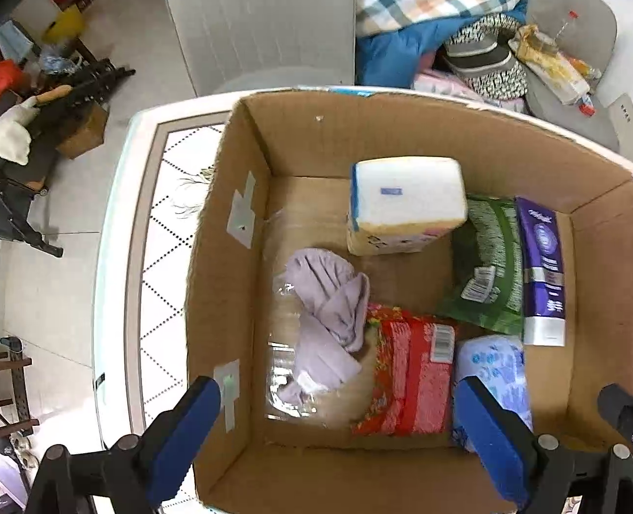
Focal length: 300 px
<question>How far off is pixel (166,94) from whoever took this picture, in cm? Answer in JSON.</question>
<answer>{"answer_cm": 118.0}</answer>
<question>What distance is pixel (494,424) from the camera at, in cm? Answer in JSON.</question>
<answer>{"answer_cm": 6.7}</answer>
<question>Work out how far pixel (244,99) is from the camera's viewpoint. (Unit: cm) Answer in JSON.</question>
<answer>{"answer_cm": 16.6}</answer>
